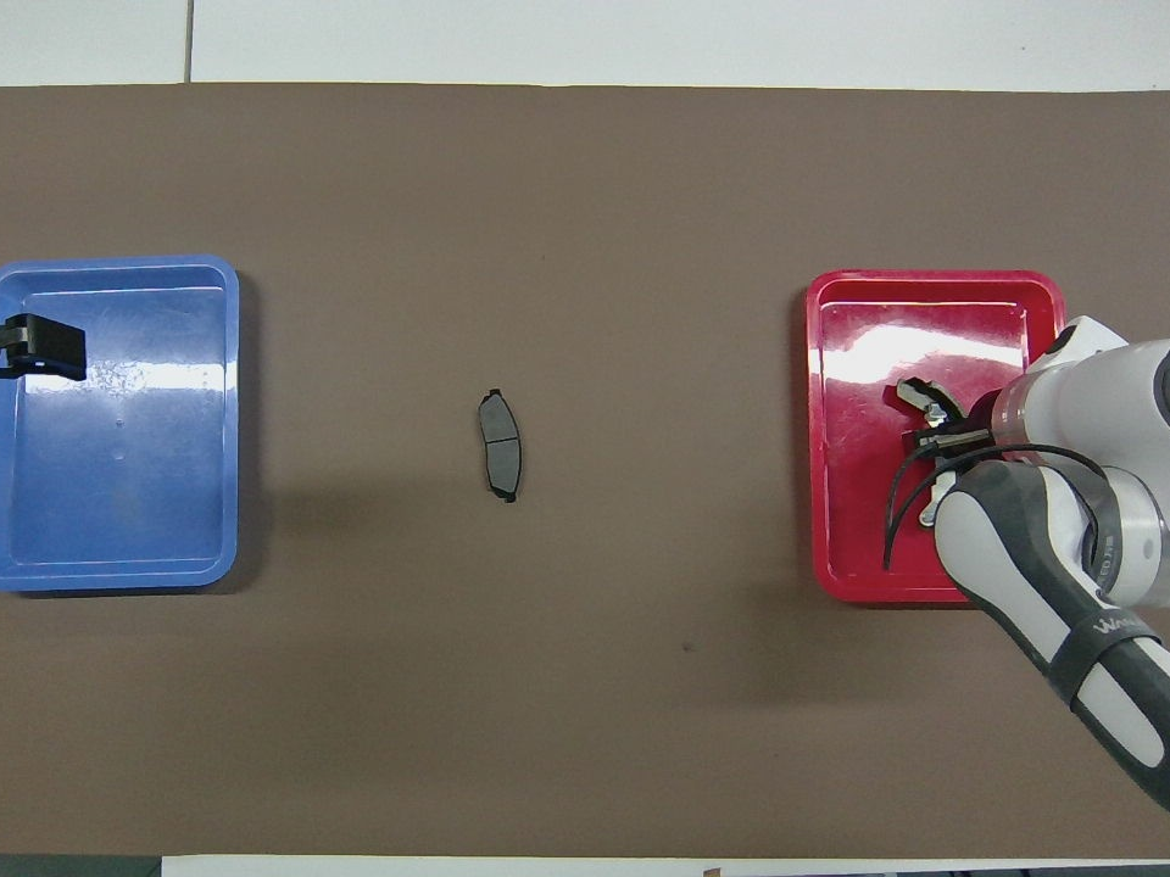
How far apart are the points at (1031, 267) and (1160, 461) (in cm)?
42.7
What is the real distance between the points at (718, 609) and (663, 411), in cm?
20.9
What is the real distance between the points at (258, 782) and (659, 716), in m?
0.40
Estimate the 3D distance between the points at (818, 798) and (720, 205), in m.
0.61
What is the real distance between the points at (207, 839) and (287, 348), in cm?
49.2
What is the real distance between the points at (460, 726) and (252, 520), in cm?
29.4
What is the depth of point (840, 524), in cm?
84.1
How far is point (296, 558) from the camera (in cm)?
84.7
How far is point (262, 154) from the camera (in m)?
0.89
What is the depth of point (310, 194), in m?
0.89
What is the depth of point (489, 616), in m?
0.84
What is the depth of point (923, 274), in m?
0.85
